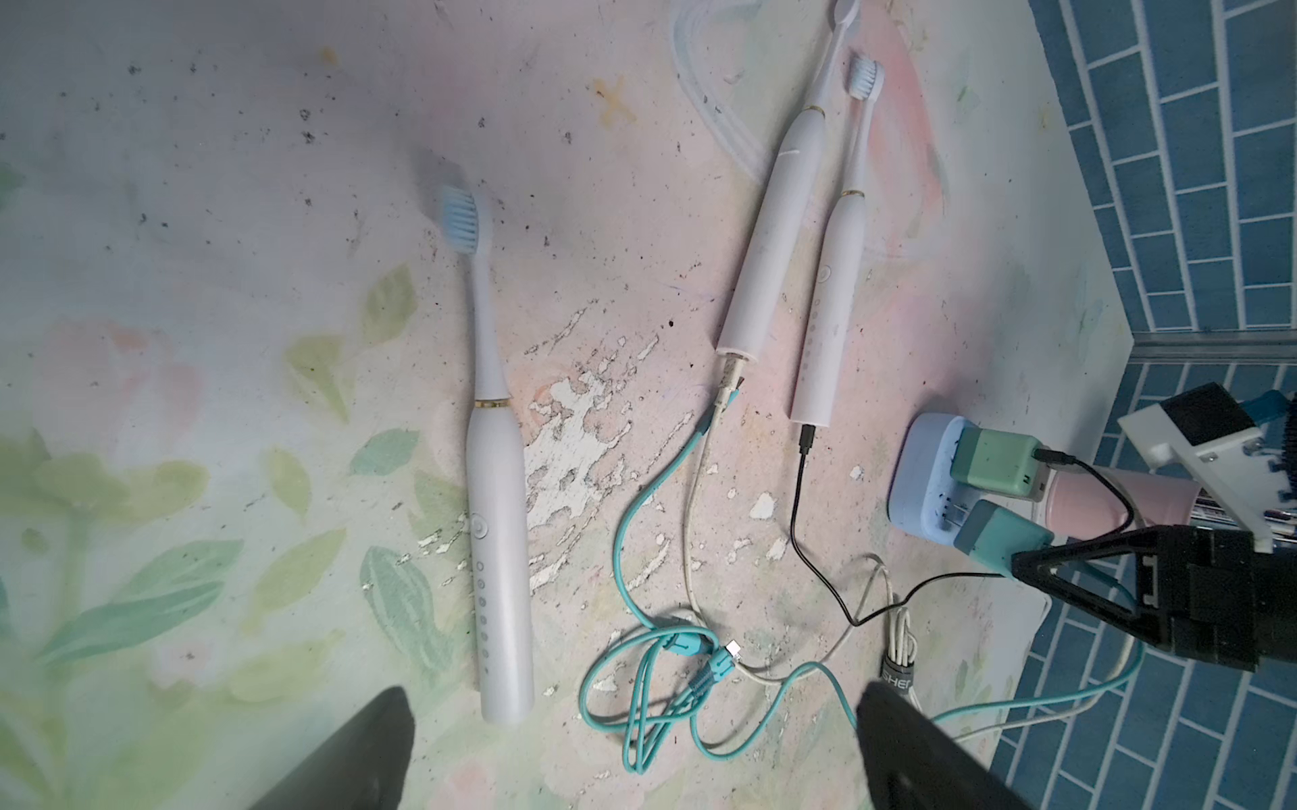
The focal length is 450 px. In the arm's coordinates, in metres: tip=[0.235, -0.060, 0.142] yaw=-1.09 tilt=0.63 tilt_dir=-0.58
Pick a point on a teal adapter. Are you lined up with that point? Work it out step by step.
Teal adapter: at (1004, 540)
Where the gripper would land if lowered vertically: (488, 523)
Gap right in the image ≈ 0.335 m
Gap up in the image ≈ -0.060 m
Image right, in the arm's axes = (cos(yaw), sin(yaw)) = (cos(-1.09), sin(-1.09)) = (0.462, -0.887)
Image up, in the arm's axes = (-sin(yaw), cos(yaw)) = (0.887, 0.462)
Move = gap right · image right + gap up · image up = 0.335 · (0.462, -0.887) + (-0.060) · (0.887, 0.462) = (0.102, -0.325) m
Goal = tip + move = (0.235, -0.060) + (0.102, -0.325) = (0.337, -0.385) m
Length of the move = √(0.102² + (-0.325)²) = 0.341 m
Lined up (within 0.02 m)? 0.341 ≥ 0.02, so no
